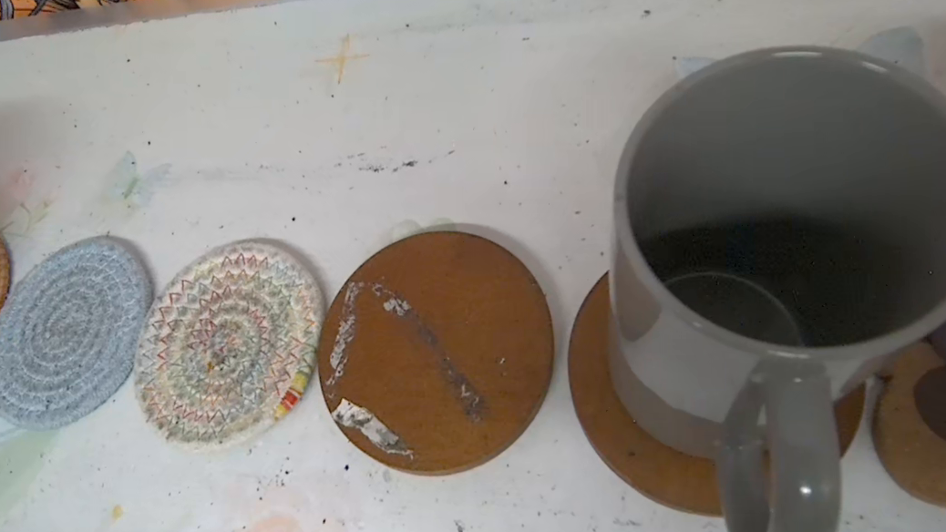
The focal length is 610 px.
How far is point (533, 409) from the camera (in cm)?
25.8
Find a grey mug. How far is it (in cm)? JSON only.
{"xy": [808, 184], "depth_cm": 18.8}
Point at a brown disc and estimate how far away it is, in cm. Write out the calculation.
Position in the image: (437, 339)
Endpoints: (435, 231), (435, 474)
Size in the image = 474 - 231 = 243 px
Real size ≈ 10.8 cm
Depth = focal length * real size / size in the image = 610 * 10.8 / 243 = 27.1 cm
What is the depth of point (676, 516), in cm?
24.0
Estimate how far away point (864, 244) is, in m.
0.183
